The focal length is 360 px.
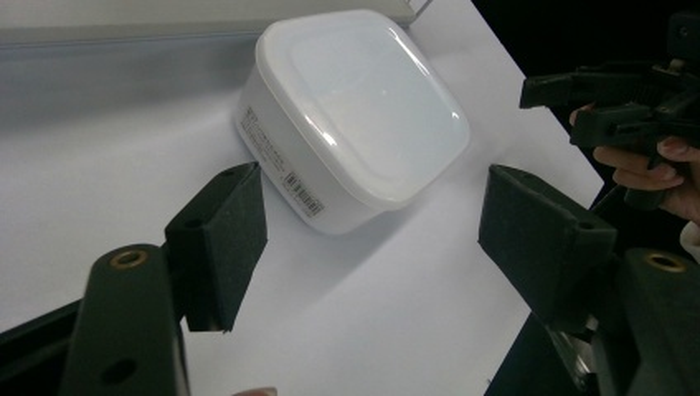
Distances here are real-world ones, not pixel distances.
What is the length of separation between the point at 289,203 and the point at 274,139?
0.045 meters

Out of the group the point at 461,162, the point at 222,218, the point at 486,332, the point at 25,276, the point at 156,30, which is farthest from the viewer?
the point at 461,162

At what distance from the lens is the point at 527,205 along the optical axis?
88 millimetres

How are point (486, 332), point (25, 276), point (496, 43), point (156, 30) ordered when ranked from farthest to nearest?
point (496, 43), point (486, 332), point (156, 30), point (25, 276)

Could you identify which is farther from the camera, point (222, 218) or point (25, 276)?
point (25, 276)

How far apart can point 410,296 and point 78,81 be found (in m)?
0.222

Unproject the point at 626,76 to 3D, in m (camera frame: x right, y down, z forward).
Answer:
(0.210, -0.093, 0.270)

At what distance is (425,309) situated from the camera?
0.781 feet

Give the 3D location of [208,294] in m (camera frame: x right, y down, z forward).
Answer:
(-0.031, 0.021, 0.078)

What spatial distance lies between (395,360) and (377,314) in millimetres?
28

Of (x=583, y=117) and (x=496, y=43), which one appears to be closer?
(x=583, y=117)

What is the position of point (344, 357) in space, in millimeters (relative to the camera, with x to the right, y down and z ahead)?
(-3, 86, 193)

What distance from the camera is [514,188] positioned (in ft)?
0.305

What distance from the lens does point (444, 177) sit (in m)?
0.315

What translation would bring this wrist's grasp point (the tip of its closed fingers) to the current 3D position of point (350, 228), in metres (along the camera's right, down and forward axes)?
(-0.004, 0.022, 0.093)

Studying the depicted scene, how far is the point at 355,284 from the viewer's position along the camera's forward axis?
217 mm

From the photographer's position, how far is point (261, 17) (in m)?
0.255

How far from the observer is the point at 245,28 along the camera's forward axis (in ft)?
0.819

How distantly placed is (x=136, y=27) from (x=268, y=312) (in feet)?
0.565

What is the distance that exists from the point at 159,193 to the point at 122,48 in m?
0.091

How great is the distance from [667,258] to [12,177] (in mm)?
217

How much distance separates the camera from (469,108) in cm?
39.6

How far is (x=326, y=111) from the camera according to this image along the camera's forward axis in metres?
0.174

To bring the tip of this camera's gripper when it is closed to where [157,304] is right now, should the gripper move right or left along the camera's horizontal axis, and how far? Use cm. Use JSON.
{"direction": "left", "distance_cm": 3.7}

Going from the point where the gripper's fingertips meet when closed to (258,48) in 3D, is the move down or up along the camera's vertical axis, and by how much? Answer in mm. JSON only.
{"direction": "up", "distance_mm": 67}

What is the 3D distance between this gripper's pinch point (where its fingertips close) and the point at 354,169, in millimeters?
61

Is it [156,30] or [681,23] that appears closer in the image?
[156,30]
